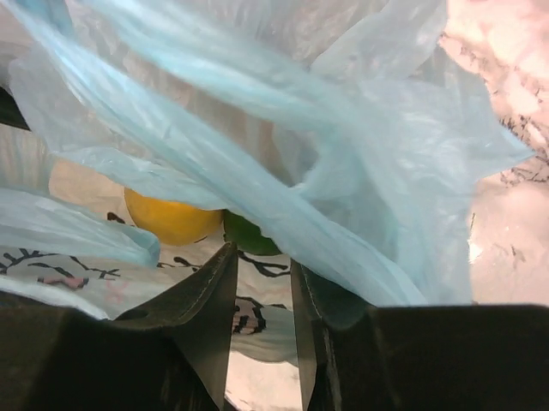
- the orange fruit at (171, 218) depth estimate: 22.7 centimetres
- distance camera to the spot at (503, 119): 25.7 centimetres
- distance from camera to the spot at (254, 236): 23.5 centimetres
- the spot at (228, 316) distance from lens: 12.4 centimetres
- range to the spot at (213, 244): 26.8 centimetres
